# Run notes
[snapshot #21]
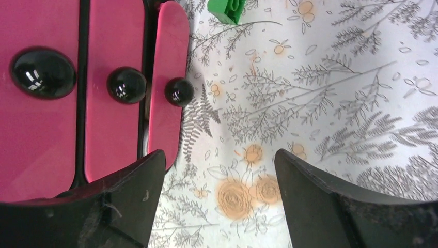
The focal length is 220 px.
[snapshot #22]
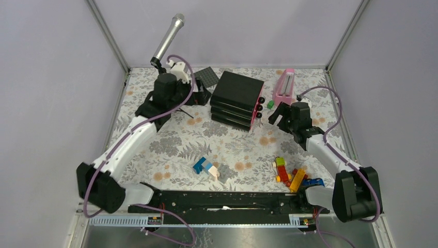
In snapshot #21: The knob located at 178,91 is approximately 2.9 cm in width.
